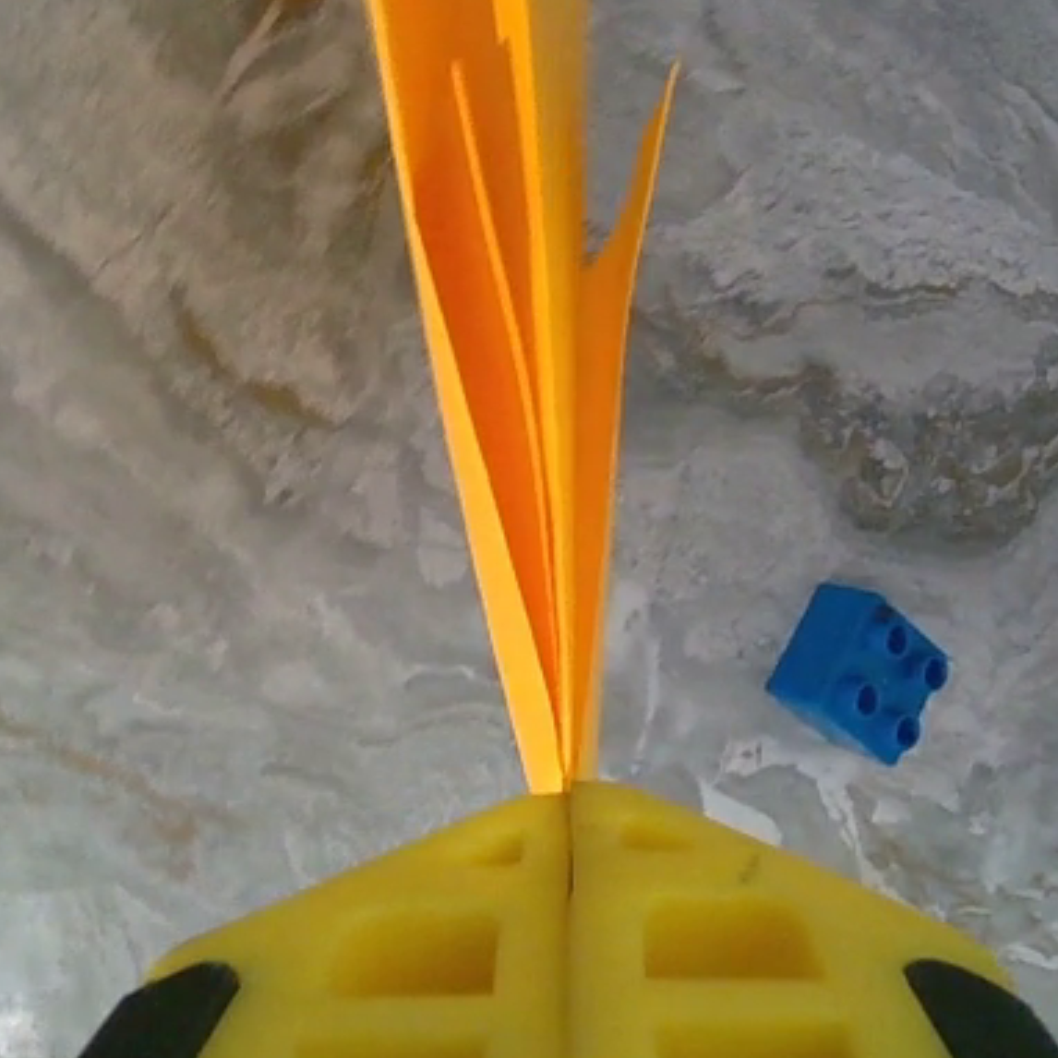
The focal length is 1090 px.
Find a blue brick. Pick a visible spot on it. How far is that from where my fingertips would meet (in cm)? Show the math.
Where the fingertips would meet: at (570, 845), depth: about 9.3 cm
Blue brick: at (859, 668), depth: about 25.4 cm
Forward = object depth - fingertip depth = 25.4 - 9.3 = 16.1 cm
Right of the fingertips: about 7.0 cm
Down from the fingertips: about 1.9 cm
Distance = sqrt(forward^2 + right^2 + down^2) = sqrt(16.1^2 + 7.0^2 + 1.9^2) = 17.7 cm
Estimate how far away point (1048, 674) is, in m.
0.321
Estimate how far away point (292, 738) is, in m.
0.207
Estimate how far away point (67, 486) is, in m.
0.186
